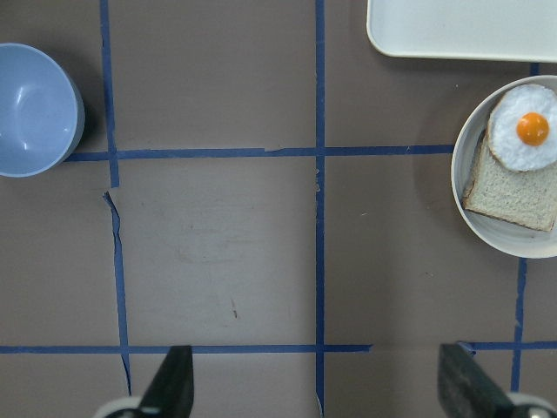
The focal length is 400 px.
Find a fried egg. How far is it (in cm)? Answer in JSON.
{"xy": [523, 121], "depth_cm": 42.6}
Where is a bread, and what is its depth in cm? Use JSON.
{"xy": [520, 198], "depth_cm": 44.6}
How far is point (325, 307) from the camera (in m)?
0.487
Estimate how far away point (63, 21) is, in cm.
45.0
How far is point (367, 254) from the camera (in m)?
0.478
